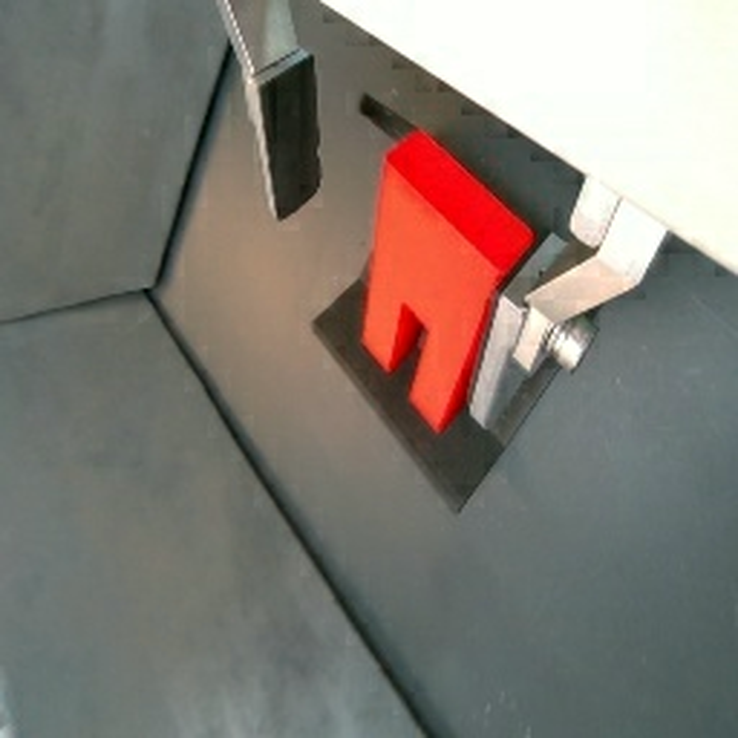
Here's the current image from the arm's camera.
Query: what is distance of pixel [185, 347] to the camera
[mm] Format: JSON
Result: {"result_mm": 400}
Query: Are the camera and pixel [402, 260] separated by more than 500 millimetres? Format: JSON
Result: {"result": false}
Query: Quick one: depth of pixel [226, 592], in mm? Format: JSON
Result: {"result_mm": 325}
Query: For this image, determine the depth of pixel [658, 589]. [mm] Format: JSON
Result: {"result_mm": 224}
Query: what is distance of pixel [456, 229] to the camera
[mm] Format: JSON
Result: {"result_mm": 174}
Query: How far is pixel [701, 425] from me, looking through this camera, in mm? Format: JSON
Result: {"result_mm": 208}
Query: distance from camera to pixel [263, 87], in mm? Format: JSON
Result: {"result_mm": 134}
